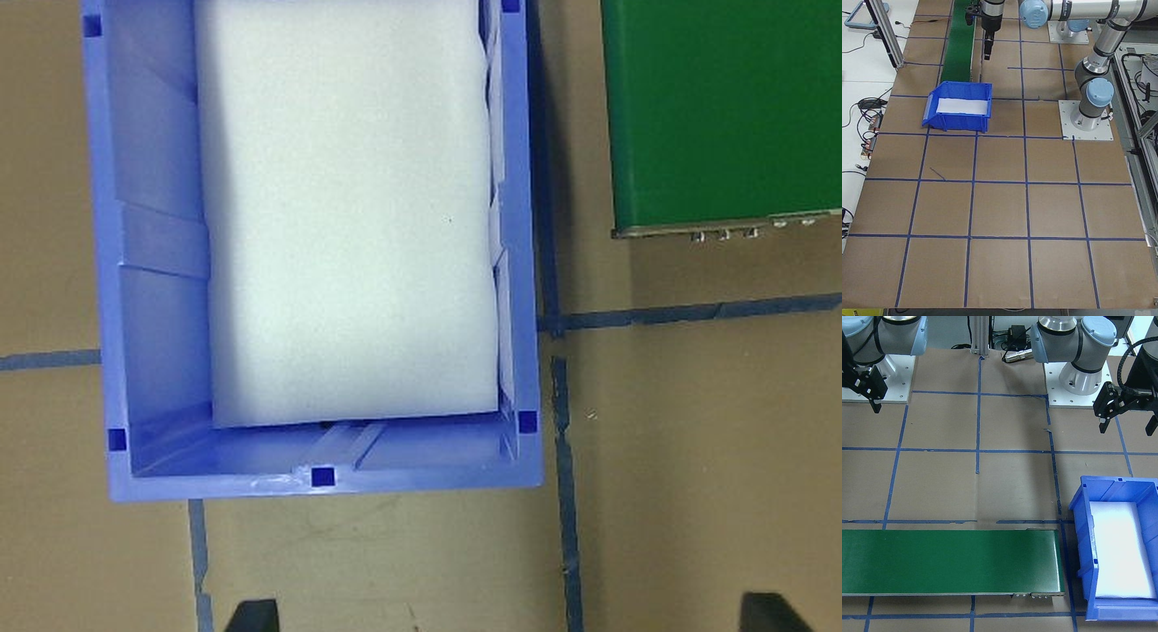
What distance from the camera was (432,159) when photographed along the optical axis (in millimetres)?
447

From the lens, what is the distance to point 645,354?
46.4cm

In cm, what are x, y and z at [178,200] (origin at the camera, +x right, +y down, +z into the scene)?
(-13.4, -6.4, 42.4)

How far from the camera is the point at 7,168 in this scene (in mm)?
489

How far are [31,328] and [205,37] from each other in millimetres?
214

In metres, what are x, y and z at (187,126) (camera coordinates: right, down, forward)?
(-0.135, -0.110, 0.443)

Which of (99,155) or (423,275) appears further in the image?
(423,275)

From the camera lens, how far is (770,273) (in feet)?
1.499

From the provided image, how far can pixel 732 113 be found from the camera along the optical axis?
39.4 centimetres

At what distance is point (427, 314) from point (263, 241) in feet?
0.351

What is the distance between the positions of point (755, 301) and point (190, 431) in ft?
1.127

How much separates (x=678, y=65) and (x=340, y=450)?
267mm

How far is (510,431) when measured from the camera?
14.37 inches

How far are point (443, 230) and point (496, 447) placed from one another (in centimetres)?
14.0

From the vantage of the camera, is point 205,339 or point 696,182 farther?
point 205,339

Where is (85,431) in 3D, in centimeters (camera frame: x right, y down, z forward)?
(-21.7, 7.5, 49.0)

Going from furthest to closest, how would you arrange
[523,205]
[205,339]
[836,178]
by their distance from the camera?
1. [205,339]
2. [836,178]
3. [523,205]

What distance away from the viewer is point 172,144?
0.422 m

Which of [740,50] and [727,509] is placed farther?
[727,509]

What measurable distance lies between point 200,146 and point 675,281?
0.300 m

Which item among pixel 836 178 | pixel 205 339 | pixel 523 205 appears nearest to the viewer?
pixel 523 205

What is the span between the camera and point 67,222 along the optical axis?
1.597ft

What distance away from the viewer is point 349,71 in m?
0.451
